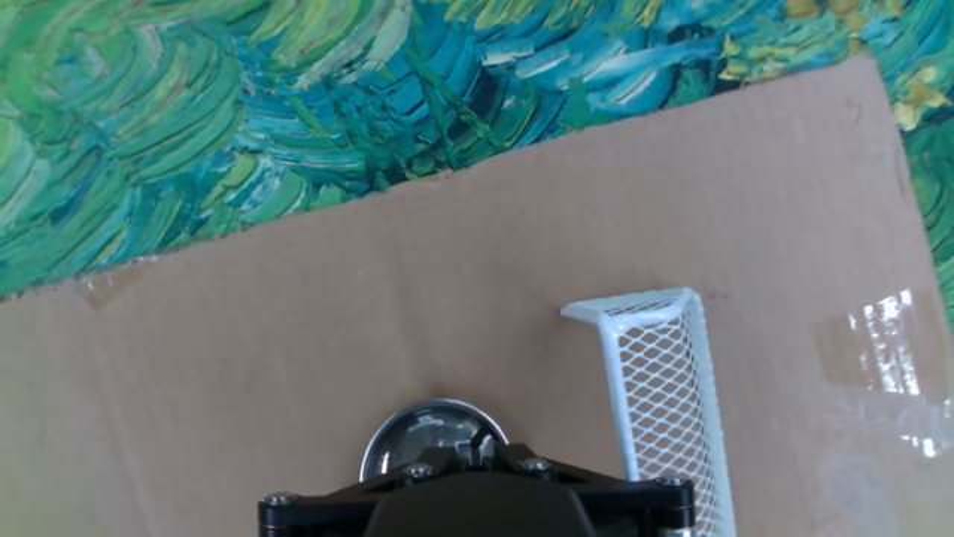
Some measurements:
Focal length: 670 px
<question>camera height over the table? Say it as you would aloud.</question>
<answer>Two hundred eighty-two millimetres.</answer>
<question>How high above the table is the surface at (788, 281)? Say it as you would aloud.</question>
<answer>Zero millimetres.</answer>
